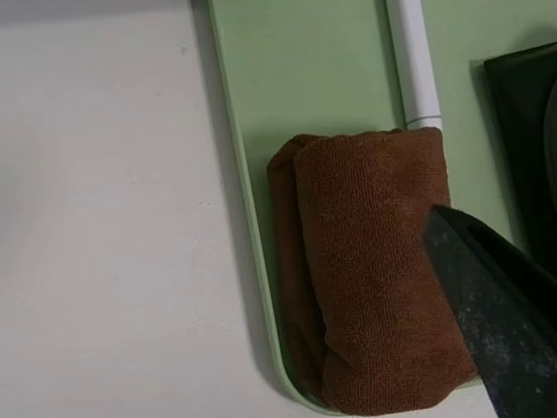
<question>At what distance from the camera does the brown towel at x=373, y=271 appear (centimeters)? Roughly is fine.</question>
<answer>About 26 cm from the camera.</answer>
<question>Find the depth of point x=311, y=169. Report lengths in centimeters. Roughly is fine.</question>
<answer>28 cm.</answer>
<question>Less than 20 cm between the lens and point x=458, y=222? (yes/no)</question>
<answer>Yes</answer>
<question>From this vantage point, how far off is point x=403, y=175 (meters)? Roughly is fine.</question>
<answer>About 0.28 m.</answer>
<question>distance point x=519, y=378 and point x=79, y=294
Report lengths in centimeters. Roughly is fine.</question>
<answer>Around 22 cm.</answer>
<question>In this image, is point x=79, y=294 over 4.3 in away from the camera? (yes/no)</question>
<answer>Yes</answer>
